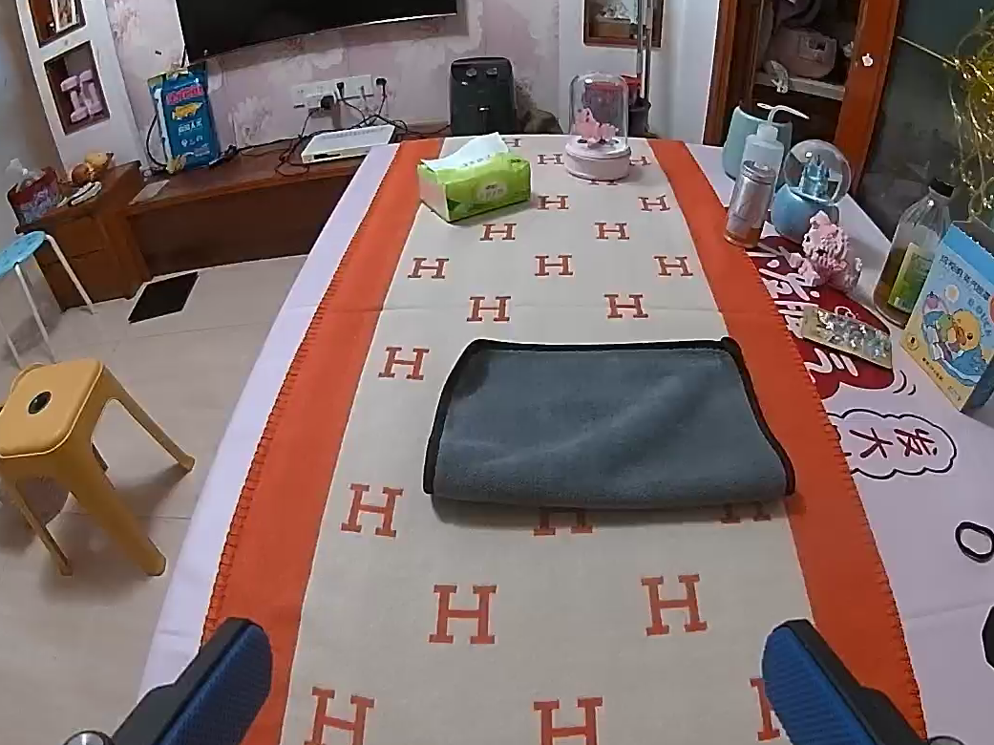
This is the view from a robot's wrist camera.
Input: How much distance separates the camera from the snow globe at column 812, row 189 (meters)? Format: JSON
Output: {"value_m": 0.682}
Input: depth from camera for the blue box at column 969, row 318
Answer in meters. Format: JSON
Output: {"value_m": 0.479}
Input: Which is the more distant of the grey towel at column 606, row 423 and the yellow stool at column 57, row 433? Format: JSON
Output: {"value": "yellow stool"}
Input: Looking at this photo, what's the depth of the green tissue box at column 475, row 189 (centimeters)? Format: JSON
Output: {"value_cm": 74.0}
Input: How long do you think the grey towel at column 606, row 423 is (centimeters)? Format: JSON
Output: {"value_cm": 29.8}
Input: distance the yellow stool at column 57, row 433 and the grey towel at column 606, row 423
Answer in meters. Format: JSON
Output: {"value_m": 1.114}
